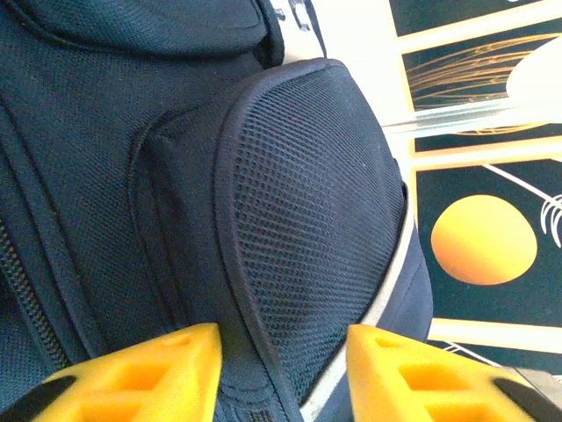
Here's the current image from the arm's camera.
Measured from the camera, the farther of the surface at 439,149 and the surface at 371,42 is the surface at 439,149.
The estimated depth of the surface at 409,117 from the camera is 75.8 cm.
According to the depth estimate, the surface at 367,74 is 60.9 cm from the camera.
